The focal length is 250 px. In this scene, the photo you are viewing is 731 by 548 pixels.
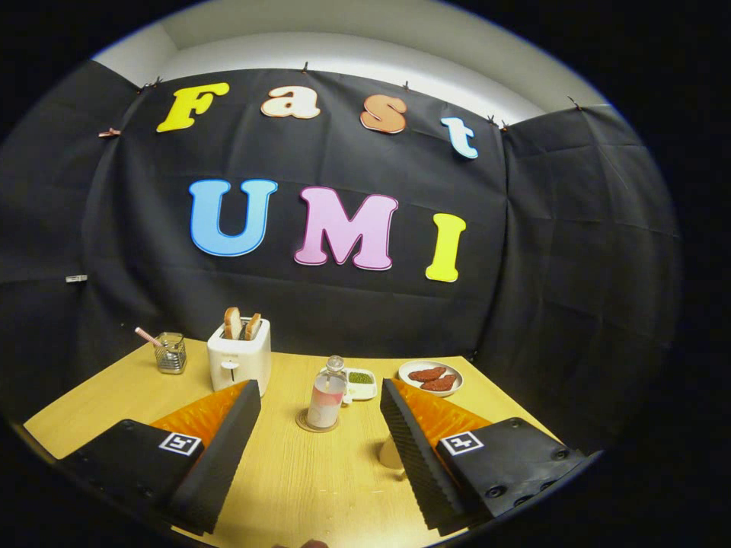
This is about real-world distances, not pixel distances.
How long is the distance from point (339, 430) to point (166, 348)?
46.8 cm

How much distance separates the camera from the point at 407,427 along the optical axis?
0.091 meters

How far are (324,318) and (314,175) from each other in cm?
57.2

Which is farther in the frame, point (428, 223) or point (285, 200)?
point (428, 223)

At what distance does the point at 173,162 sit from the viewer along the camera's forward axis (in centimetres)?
62.3

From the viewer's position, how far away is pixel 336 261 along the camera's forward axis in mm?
830

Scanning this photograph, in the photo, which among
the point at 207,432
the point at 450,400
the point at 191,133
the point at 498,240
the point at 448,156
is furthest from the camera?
the point at 498,240

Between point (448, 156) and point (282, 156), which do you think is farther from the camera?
point (448, 156)

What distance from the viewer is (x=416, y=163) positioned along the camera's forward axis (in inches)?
35.71

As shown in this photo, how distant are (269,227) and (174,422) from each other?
76.9 centimetres

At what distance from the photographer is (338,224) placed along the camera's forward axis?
0.822 metres

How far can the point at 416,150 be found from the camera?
907 millimetres

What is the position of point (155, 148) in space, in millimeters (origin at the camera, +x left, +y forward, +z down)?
(775, 582, -587)

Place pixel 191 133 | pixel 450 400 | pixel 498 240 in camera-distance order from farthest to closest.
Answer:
pixel 498 240, pixel 191 133, pixel 450 400

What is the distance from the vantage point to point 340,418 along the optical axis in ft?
1.453

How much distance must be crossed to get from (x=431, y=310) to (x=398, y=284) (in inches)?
7.77

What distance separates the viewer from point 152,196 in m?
0.608

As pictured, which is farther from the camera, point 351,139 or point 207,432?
point 351,139

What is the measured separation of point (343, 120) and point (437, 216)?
57.6 cm

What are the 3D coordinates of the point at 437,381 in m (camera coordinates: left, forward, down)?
(-0.212, 0.617, 0.337)

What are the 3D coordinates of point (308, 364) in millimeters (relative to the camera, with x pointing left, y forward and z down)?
(161, 668, 305)

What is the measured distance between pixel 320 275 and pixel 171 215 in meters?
0.587

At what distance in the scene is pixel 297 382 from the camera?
1.841 ft
